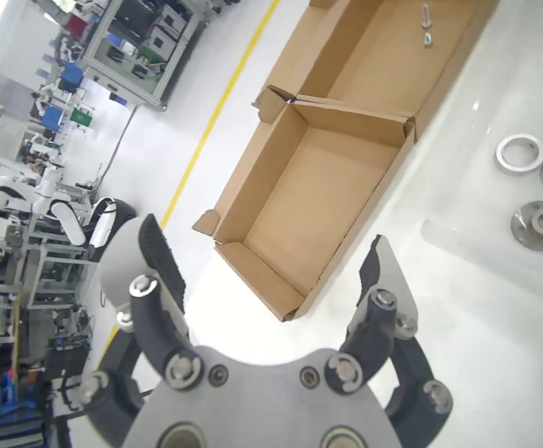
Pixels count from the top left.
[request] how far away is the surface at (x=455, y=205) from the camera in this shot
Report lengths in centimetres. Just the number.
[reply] 27.7
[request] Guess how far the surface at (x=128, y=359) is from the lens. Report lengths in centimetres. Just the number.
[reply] 7.3
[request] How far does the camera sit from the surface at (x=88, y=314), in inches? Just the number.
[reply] 105.5
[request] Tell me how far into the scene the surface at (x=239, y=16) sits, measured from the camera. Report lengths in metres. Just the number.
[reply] 2.059
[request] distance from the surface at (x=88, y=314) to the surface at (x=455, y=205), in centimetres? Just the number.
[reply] 383.6
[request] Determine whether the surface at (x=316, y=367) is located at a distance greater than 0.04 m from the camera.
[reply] Yep.
